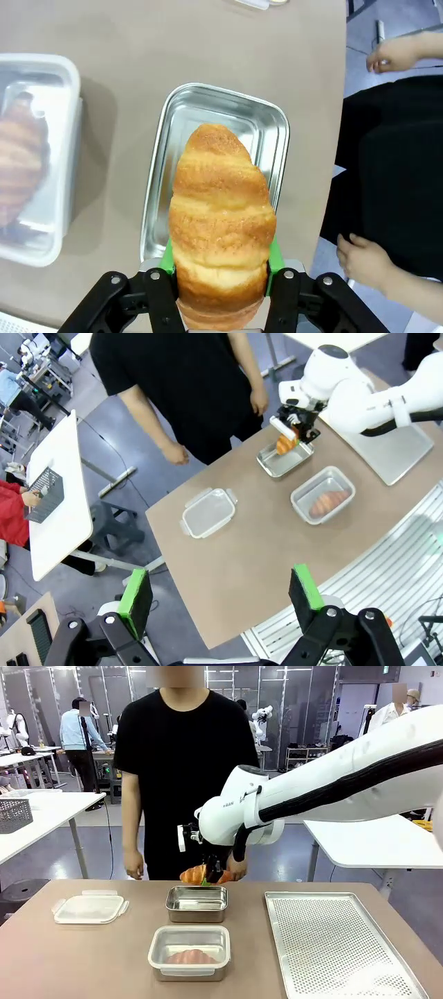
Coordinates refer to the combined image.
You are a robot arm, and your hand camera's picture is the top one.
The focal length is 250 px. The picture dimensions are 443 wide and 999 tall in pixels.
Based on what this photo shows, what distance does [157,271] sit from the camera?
102 mm

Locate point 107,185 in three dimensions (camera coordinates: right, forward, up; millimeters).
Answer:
(-123, 250, -15)

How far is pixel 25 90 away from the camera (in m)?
0.208

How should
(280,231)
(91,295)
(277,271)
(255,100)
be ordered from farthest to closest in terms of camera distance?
1. (280,231)
2. (255,100)
3. (277,271)
4. (91,295)

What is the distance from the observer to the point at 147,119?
0.843 ft

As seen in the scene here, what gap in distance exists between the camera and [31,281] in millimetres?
226

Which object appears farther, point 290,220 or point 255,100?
point 290,220

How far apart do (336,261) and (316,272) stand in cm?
17.1

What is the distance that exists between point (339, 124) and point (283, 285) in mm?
297

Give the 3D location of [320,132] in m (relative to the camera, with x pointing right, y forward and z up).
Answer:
(0.132, 0.319, 0.052)

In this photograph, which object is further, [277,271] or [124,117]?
[124,117]

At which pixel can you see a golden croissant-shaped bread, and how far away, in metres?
[221,215], 0.102 metres

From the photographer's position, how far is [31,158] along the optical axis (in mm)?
205

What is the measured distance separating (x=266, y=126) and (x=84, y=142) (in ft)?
0.647

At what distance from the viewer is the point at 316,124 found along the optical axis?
316mm

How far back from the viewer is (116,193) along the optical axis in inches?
9.98

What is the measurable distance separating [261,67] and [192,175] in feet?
0.756

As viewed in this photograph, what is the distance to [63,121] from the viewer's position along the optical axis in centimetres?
22.7
